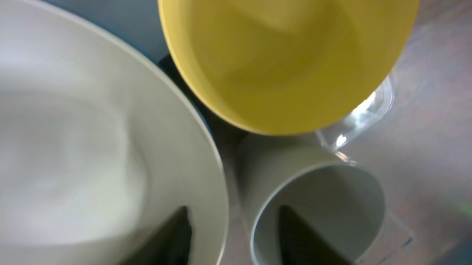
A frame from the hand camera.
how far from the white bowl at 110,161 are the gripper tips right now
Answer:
around 3.9in
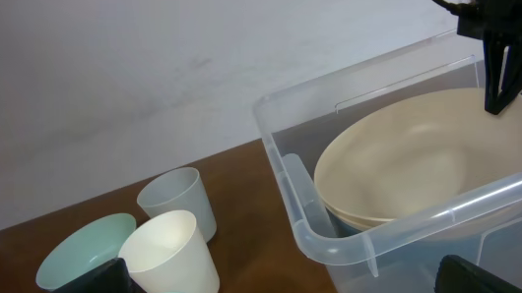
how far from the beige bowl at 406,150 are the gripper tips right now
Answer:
around 12.1in
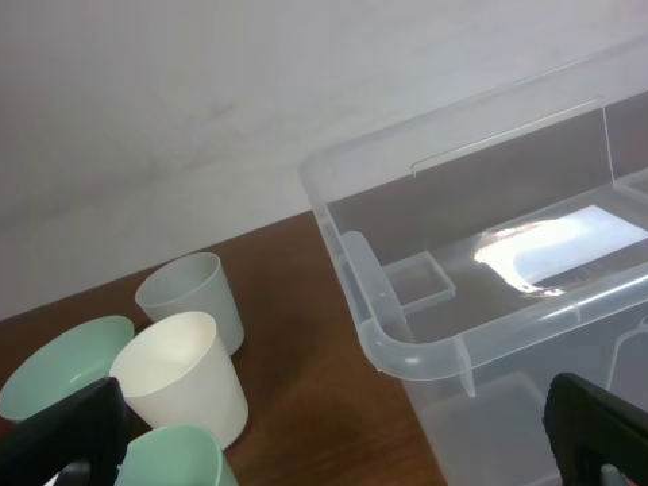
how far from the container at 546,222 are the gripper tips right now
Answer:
around 15.5in
